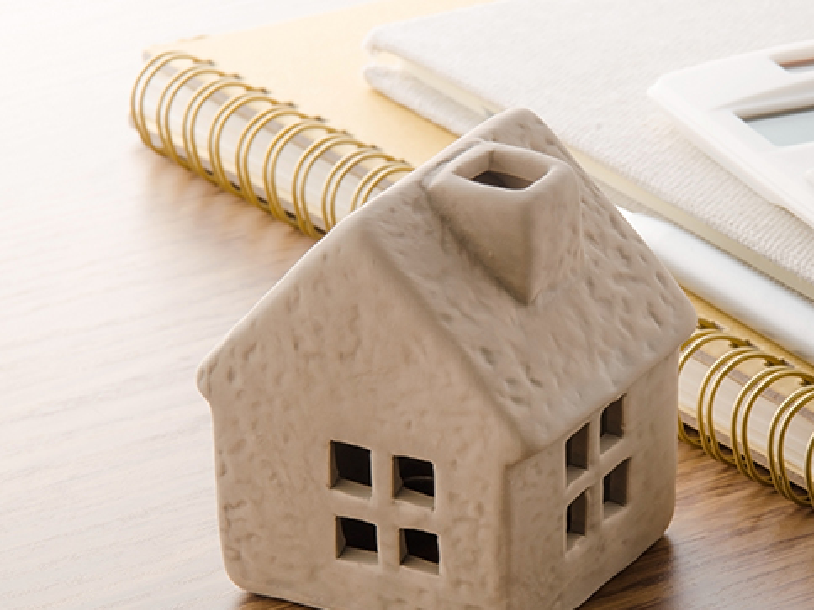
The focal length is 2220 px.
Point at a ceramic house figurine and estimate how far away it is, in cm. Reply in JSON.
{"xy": [454, 402], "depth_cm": 36.3}
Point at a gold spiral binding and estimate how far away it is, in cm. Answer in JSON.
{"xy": [259, 121], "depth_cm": 55.7}
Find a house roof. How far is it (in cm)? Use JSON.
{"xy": [518, 278], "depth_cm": 36.8}
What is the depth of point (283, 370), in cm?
37.4
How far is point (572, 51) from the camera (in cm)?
58.0
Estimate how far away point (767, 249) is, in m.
0.47
